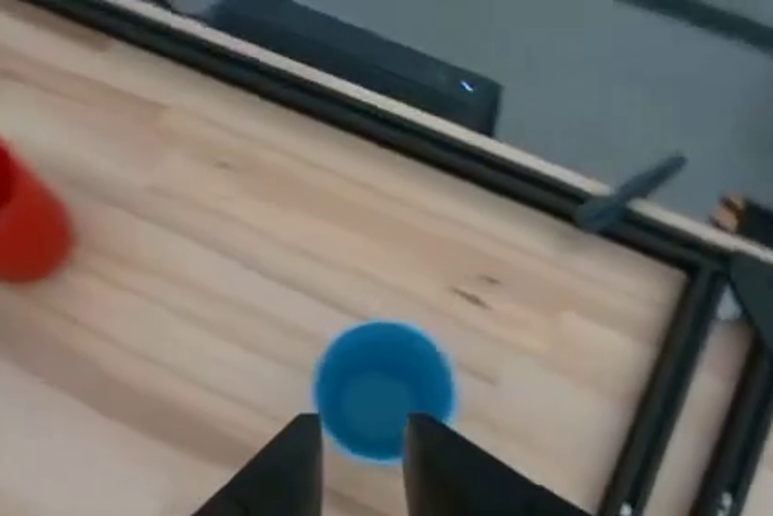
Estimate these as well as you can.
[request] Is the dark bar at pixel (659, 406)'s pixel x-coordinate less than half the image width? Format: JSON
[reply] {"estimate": "no"}
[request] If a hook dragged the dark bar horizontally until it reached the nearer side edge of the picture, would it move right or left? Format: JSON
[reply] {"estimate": "right"}
